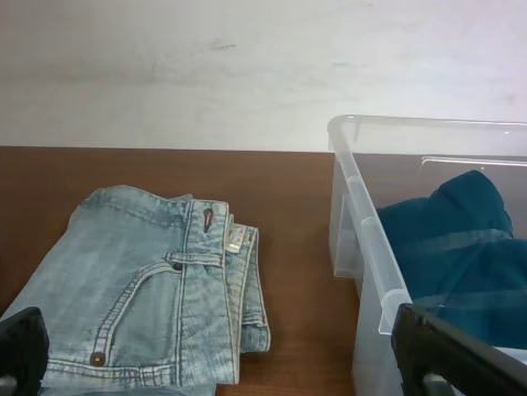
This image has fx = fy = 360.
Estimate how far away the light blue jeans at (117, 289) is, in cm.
29.9
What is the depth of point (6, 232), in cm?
42.3
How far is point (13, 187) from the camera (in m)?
0.522
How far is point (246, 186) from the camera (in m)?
0.519
